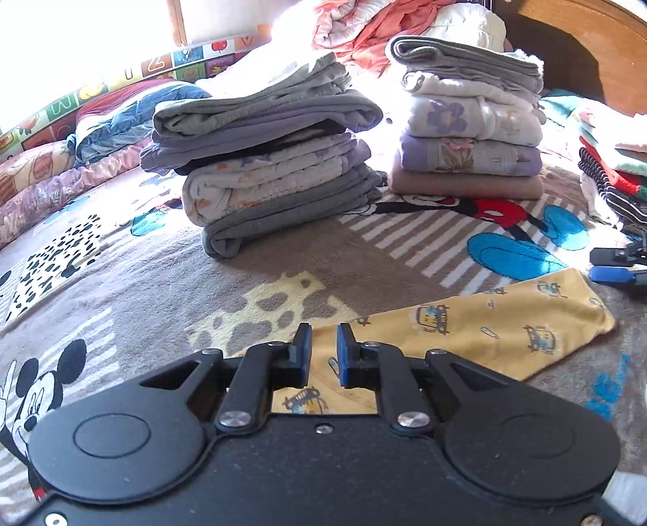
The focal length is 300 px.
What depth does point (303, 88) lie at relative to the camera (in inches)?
12.01

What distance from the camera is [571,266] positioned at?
0.813 feet

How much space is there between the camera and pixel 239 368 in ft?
0.27

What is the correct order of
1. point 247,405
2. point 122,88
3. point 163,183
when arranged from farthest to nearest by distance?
point 122,88
point 163,183
point 247,405

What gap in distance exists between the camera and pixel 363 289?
27.9cm

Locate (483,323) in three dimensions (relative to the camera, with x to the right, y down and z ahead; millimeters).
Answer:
(131, 52, 222)

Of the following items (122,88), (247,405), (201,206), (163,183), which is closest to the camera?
(247,405)

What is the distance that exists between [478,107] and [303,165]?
0.24m

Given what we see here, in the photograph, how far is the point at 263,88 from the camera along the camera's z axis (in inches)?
11.20

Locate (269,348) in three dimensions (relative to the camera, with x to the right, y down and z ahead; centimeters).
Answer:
(-1.9, 3.0, 9.9)

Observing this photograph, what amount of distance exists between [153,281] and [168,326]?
0.09 meters

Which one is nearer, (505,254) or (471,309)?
(471,309)

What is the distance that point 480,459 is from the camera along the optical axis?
4.3 centimetres

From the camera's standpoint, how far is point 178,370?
3.17 inches

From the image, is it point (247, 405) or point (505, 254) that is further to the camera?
point (505, 254)

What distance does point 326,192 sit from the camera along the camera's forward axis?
0.36 meters

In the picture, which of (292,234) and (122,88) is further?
(122,88)

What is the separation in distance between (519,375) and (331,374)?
0.14 meters

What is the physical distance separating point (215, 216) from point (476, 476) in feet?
1.09

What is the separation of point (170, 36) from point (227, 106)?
4.500 ft

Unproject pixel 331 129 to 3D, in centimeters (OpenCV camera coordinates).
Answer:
(0.8, -16.0, 34.4)

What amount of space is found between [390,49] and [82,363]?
20.49 inches

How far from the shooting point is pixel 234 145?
0.956 feet
